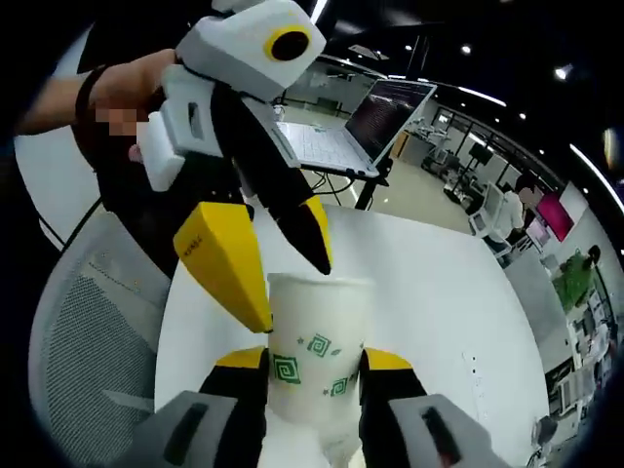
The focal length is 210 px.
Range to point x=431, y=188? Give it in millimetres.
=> 3400 millimetres
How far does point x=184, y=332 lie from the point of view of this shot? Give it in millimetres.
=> 246 millimetres
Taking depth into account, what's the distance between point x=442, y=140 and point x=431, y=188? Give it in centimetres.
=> 188.4 centimetres
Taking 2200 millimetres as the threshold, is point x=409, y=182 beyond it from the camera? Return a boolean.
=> true
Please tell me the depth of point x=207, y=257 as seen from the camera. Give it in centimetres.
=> 6.1 centimetres
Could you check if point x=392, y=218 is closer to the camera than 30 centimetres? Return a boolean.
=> false
